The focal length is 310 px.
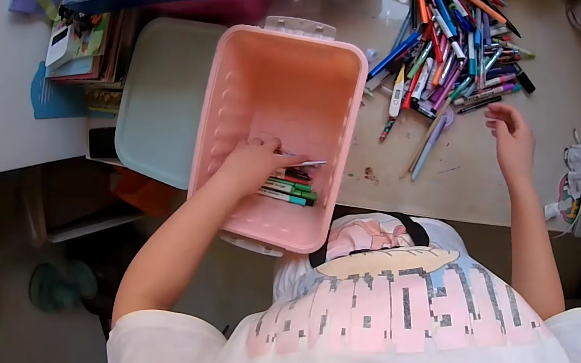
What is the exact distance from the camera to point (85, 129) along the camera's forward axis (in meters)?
0.69

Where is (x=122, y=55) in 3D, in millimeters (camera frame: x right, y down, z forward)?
(-362, -258, 548)

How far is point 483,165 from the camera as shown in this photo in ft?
1.77

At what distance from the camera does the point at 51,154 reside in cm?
67.6

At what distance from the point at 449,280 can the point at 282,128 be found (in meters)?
0.43

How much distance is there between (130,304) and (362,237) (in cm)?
33.2

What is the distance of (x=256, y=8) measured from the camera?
0.53 meters

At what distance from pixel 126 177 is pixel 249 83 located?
33.66 inches

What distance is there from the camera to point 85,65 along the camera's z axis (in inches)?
18.73

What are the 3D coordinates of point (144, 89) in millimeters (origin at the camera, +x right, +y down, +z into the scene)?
(-293, -176, 548)

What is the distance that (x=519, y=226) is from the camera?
33.2cm

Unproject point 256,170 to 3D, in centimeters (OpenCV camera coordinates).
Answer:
(-5.2, -1.6, 47.1)

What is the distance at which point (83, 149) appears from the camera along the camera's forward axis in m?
0.70

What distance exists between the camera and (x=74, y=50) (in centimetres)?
46.6

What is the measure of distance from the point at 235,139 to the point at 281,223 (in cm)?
16.6

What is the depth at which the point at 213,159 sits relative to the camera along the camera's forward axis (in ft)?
1.60
